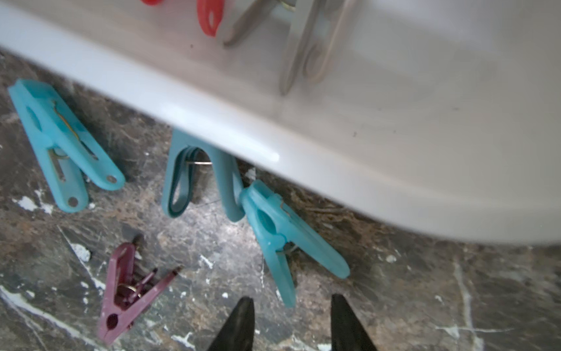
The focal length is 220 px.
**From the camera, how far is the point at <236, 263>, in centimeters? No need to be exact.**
11 cm

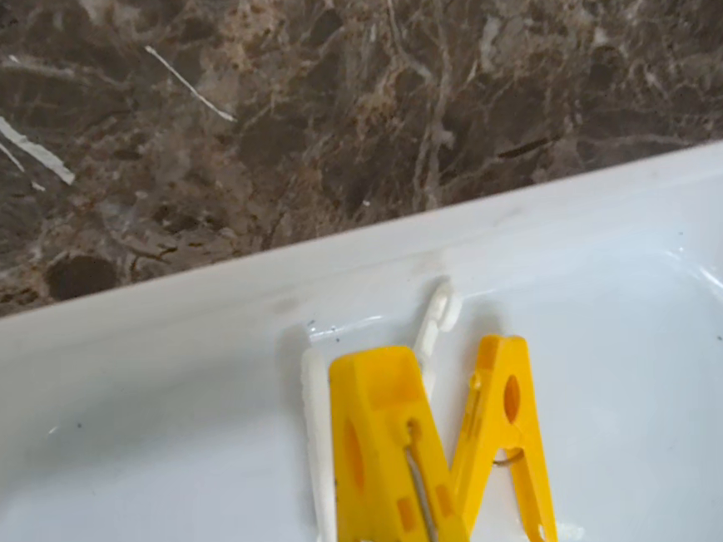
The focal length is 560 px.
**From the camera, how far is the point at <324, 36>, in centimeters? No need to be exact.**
16 cm

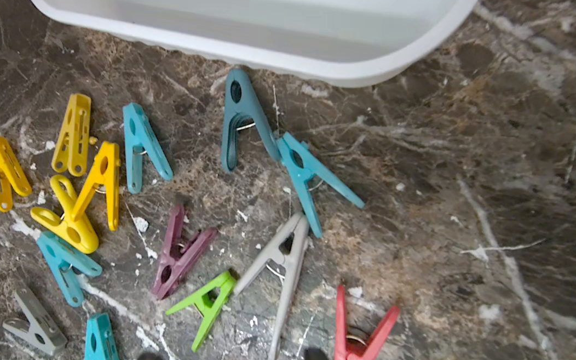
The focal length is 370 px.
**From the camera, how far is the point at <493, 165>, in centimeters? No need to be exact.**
20 cm

